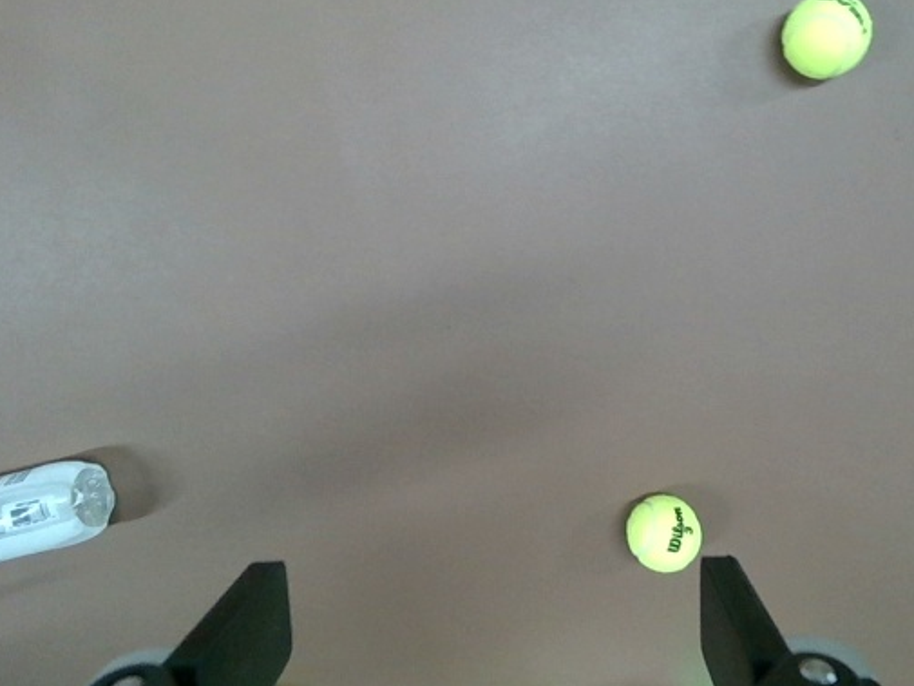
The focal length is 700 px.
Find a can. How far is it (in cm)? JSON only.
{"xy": [31, 511], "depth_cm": 58.1}
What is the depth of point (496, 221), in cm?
62.0
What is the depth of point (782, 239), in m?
0.629
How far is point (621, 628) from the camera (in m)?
0.711
